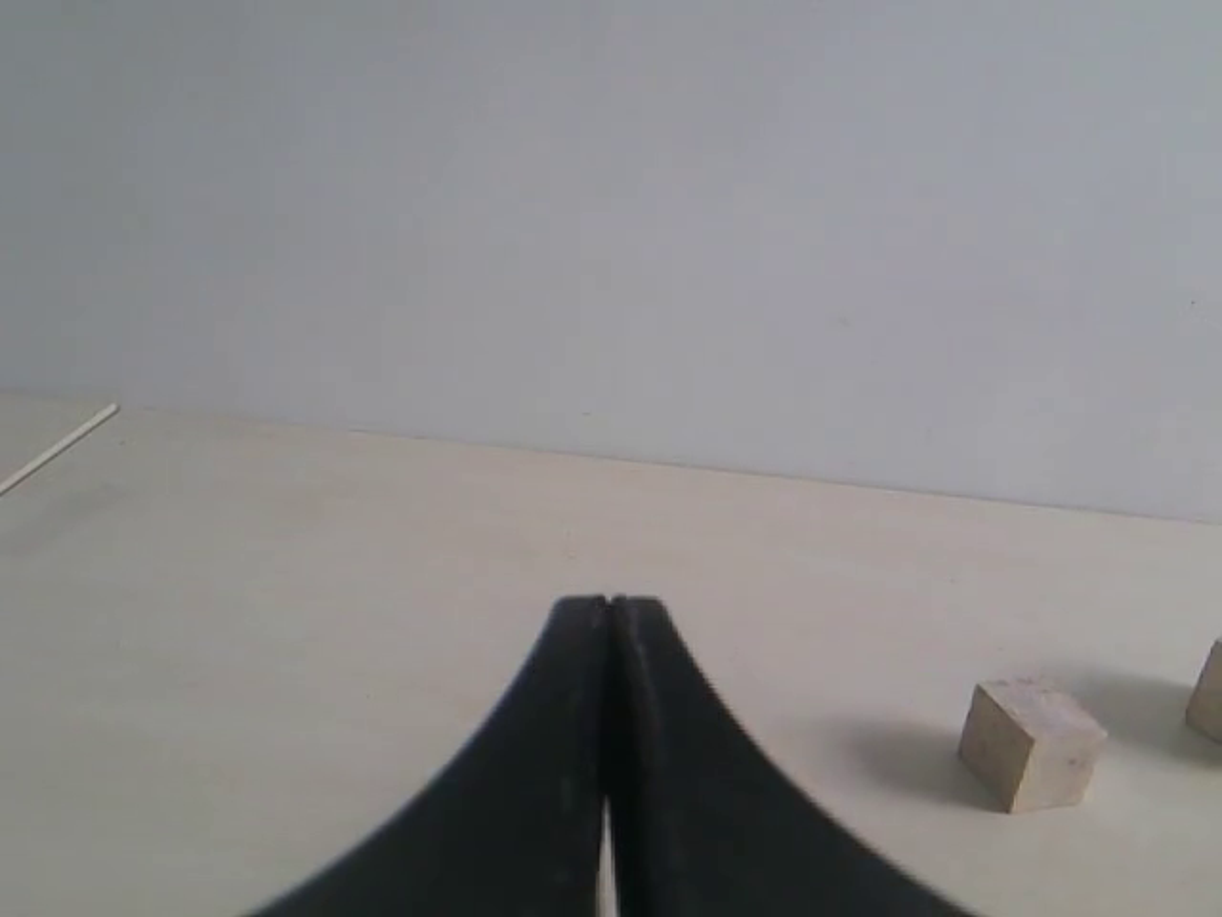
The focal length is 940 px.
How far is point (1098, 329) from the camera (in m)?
0.648
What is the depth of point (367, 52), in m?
0.586
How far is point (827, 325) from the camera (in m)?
0.652
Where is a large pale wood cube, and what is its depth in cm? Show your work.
Position in the image: (1033, 746)
Endpoints: (1004, 808), (1050, 687)
Span in the image = √((1050 − 1004)² + (808 − 687)²) = 129 px
Physical span ≈ 5.6 cm
Depth = focal length × physical span / span in the image = 940 × 5.6 / 129 = 40.8 cm
